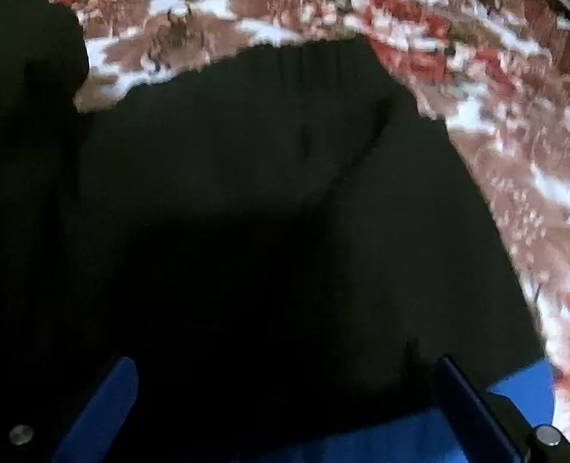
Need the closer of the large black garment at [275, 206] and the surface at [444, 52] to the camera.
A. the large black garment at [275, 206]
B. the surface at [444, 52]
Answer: A
